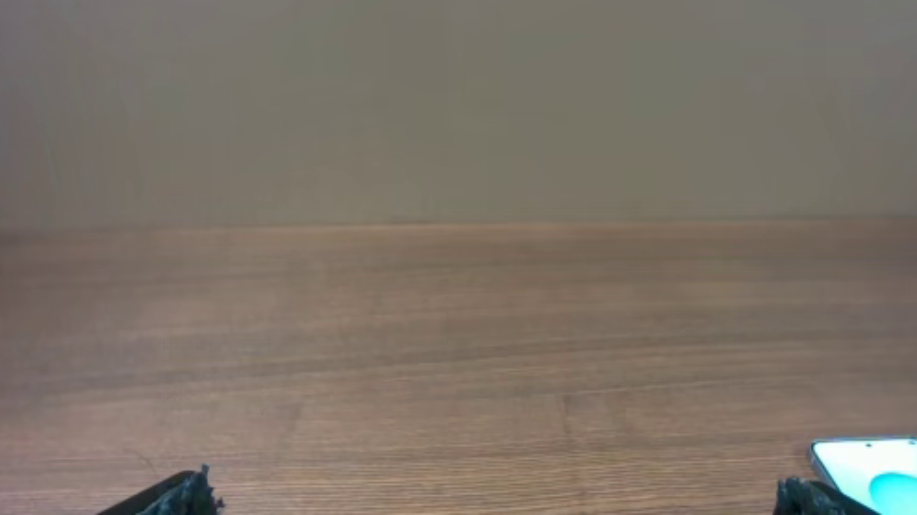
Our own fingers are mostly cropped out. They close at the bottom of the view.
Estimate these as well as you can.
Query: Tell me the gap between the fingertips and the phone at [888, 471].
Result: Approx. 0.313 meters.
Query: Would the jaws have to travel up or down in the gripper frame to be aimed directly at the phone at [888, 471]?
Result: Down.
